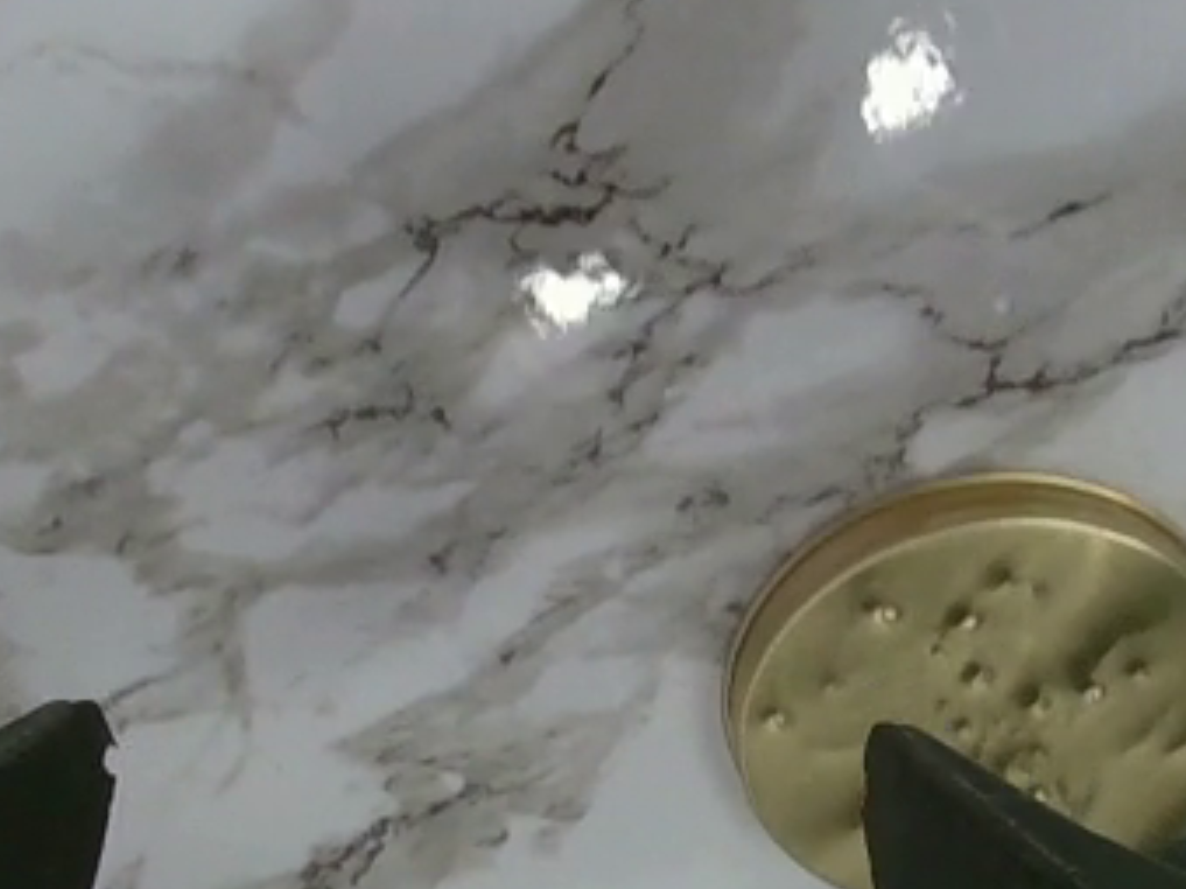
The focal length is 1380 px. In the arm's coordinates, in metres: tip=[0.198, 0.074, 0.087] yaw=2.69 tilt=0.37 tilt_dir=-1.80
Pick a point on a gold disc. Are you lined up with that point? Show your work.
Gold disc: at (1026, 617)
Going straight down, the gripper lands at: (536, 459)
Error right in the image ≈ 0.077 m
Error up in the image ≈ -0.021 m
Image right, in the arm's axes = (cos(yaw), sin(yaw)) = (cos(2.69), sin(2.69)) = (-0.900, 0.436)
Image up, in the arm's axes = (-sin(yaw), cos(yaw)) = (-0.436, -0.900)
Move = error right · image right + error up · image up = 0.077 · (-0.900, 0.436) + (-0.021) · (-0.436, -0.900) = (-0.060, 0.052) m
Goal = tip + move = (0.198, 0.074) + (-0.060, 0.052) = (0.138, 0.126) m
Distance to move = √((-0.060)² + 0.052²) = 0.079 m
Lined up (within 0.02 m)? 0.079 ≥ 0.02, so no
